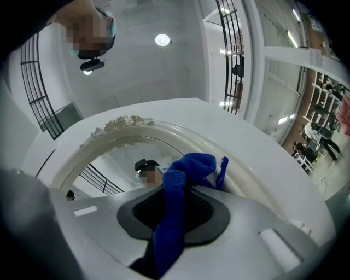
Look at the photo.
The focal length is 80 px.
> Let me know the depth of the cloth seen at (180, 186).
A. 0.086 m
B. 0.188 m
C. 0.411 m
A
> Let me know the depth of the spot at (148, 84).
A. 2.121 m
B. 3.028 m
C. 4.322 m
B
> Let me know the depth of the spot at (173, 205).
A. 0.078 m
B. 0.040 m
A
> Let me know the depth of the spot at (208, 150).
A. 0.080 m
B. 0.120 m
B
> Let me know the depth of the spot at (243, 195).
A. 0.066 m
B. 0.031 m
A
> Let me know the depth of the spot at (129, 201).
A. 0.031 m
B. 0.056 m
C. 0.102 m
B
